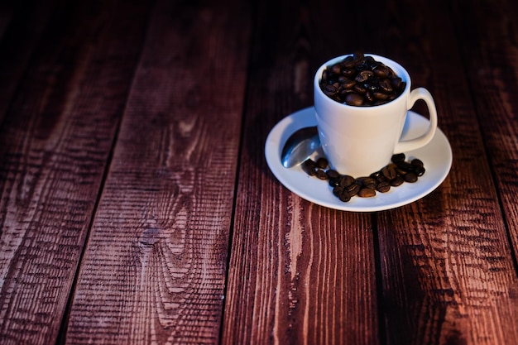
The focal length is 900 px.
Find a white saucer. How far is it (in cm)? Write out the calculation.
Position in the image: (359, 204)
Edge pixels: (266, 161), (448, 171)
Apparent size = √((448 - 266)² + (171 - 161)²) = 182 px
True size ≈ 11.8 cm
Depth = focal length × true size / apparent size = 900 × 11.8 / 182 = 58.4 cm
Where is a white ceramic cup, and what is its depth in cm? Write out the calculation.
Position in the image: (368, 126)
Edge pixels: (320, 139), (434, 107)
Apparent size = √((434 - 320)² + (139 - 107)²) = 118 px
True size ≈ 7.5 cm
Depth = focal length × true size / apparent size = 900 × 7.5 / 118 = 57.2 cm
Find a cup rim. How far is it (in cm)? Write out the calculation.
Position in the image: (377, 59)
Edge pixels: (314, 81), (410, 78)
Apparent size = √((410 - 314)² + (81 - 78)²) = 96 px
True size ≈ 6.1 cm
Depth = focal length × true size / apparent size = 900 × 6.1 / 96 = 57.2 cm
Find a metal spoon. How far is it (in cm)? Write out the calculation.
Position in the image: (299, 146)
Edge pixels: (282, 165), (316, 127)
Apparent size = √((316 - 282)² + (165 - 127)²) = 51 px
True size ≈ 3.4 cm
Depth = focal length × true size / apparent size = 900 × 3.4 / 51 = 60.0 cm
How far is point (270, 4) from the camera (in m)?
0.797
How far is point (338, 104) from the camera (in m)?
0.548
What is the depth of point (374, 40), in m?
0.741
